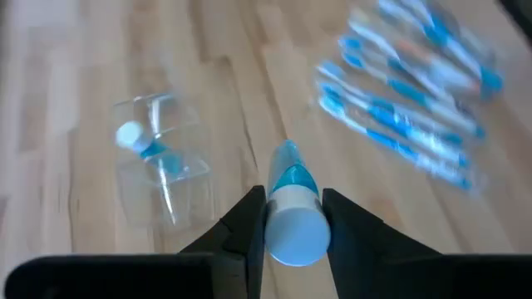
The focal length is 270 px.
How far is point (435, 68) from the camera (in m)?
0.32
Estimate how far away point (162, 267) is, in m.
0.04
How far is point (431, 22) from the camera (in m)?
0.33
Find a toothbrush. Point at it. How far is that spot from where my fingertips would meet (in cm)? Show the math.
Where the fingertips would meet: pixel (293, 198), depth ≈ 11.0 cm
Toothbrush: pixel (433, 166), depth ≈ 28.4 cm
Ahead = object depth - fingertip depth = 28.4 - 11.0 = 17.4 cm
Right of the fingertips ≈ 16.6 cm
Down from the fingertips ≈ -0.3 cm
Distance = sqrt(ahead^2 + right^2 + down^2) = sqrt(17.4^2 + 16.6^2 + (-0.3)^2) = 24.1 cm
